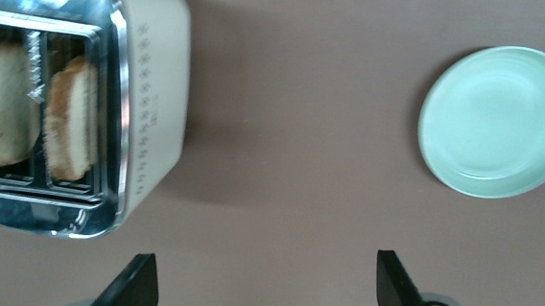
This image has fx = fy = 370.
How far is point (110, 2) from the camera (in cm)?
28.7
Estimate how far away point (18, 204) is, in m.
0.339
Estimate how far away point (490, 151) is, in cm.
48.8
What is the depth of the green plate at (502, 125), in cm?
48.8
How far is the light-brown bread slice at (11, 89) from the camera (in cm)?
32.1
